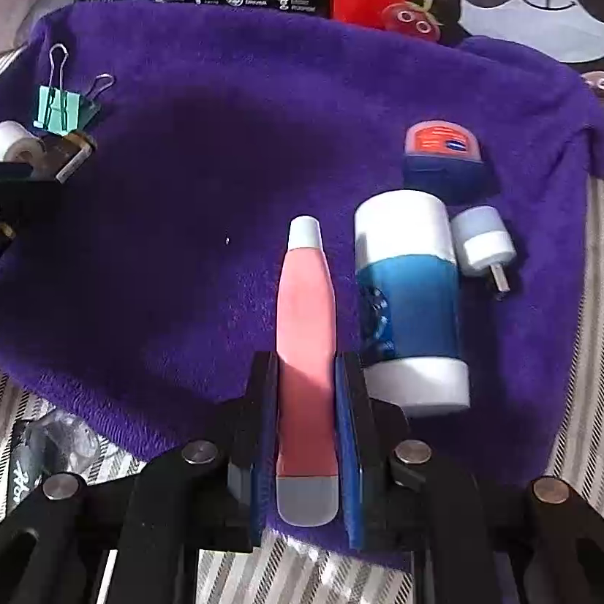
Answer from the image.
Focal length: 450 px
* **dist the pink tube seen at [306, 311] to the small white cap seen at [482, 241]:** 3.1 in
* **breadth of the pink tube:** 0.6 in
* **the small white cap distance from lens:** 6.3 in
* **farther from lens, the pink tube or the pink-lidded blue jar:** the pink-lidded blue jar
